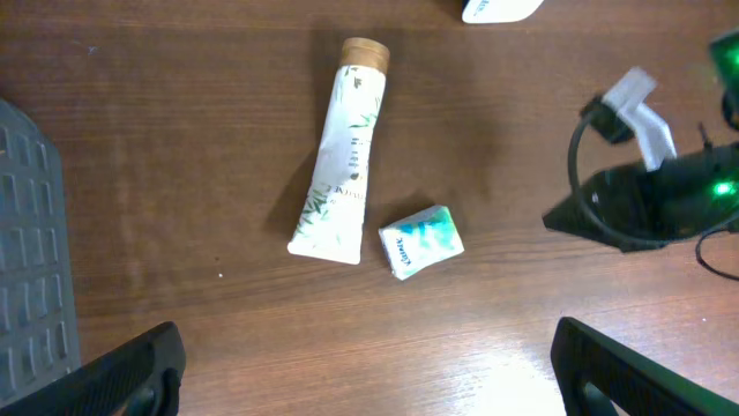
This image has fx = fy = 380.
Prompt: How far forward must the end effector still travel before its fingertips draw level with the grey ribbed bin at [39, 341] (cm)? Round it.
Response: 12

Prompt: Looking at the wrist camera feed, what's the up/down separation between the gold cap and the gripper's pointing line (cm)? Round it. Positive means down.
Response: -5

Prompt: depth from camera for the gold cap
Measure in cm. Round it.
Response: 35

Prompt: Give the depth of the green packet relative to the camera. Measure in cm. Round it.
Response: 37

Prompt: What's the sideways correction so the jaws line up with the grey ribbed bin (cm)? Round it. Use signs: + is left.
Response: +23

